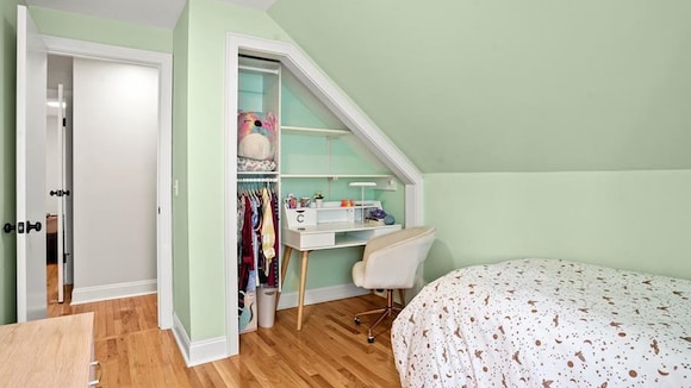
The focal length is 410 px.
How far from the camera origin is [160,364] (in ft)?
8.36

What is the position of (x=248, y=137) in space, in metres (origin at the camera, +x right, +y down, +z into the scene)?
(-0.72, -0.42, 3.01)

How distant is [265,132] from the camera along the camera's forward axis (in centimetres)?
312

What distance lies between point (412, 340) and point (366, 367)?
0.52 meters

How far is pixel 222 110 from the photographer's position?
2.65 meters

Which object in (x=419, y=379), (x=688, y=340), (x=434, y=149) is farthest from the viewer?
(x=434, y=149)

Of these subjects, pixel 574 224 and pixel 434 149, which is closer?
pixel 574 224

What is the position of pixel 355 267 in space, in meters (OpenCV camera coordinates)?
(0.08, 0.56, 3.08)

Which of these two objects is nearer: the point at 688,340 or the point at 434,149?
the point at 688,340

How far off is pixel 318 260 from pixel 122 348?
1.68m

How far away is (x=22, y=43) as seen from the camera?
1904mm

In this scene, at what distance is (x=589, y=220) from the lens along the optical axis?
225 centimetres

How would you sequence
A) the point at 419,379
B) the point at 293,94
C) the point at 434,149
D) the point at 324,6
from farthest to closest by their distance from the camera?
1. the point at 293,94
2. the point at 434,149
3. the point at 324,6
4. the point at 419,379

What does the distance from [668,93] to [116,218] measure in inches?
174

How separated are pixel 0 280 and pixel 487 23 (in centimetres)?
254

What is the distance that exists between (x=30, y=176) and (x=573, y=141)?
278cm

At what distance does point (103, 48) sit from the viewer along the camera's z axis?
2.86 m

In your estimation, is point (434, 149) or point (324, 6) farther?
point (434, 149)

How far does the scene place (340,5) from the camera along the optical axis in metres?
2.32

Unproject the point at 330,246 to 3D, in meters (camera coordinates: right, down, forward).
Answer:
(-0.12, 0.41, 3.14)

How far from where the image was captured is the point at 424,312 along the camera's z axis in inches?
81.4

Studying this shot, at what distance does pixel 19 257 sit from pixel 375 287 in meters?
2.03

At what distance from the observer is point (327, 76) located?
3037mm
